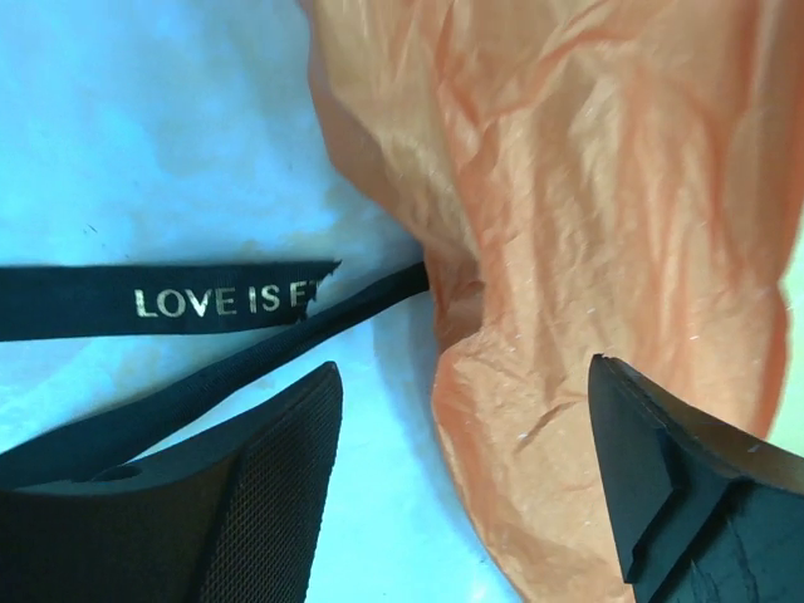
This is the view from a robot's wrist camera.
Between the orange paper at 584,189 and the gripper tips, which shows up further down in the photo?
The gripper tips.
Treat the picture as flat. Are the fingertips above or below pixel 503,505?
Above.
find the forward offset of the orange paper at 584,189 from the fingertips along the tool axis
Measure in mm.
93 millimetres.
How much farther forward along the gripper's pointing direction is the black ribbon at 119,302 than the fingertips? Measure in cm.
3.9 centimetres.
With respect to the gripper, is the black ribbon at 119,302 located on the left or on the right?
Left.
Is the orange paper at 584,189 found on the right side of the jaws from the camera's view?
Yes.
